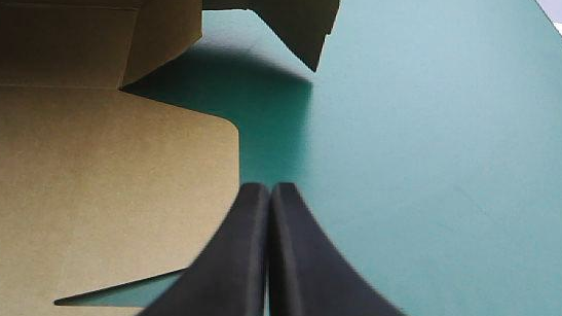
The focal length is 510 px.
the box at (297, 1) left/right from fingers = 2 cm to the right.
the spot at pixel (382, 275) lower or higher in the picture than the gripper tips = Lower.
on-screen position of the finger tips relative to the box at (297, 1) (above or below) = Below.
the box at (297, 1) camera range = 37 cm.
